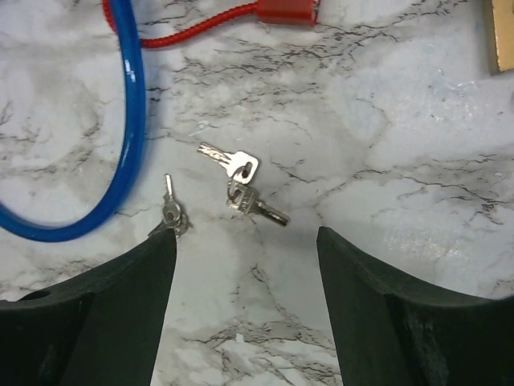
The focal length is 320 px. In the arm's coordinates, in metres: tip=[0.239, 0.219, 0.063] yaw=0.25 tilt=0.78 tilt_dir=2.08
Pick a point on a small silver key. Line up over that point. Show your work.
Small silver key: at (175, 220)
Going straight down, the gripper lands at: (270, 216)
Error right in the picture ~ -0.065 m
Error up in the picture ~ -0.005 m
Picture right, in the arm's axes = (cos(yaw), sin(yaw)) = (cos(0.25), sin(0.25)) = (0.969, 0.247)
Picture up, in the arm's axes = (-sin(yaw), cos(yaw)) = (-0.247, 0.969)
Move = error right * picture right + error up * picture up = -0.065 * (0.969, 0.247) + (-0.005) * (-0.247, 0.969) = (-0.062, -0.021) m
Target = tip + move = (0.239, 0.219) + (-0.062, -0.021) = (0.177, 0.198) m
Length of the move = sqrt((-0.062)**2 + (-0.021)**2) = 0.065 m
Lined up before the move (within 0.02 m)? 0.065 >= 0.02, so no
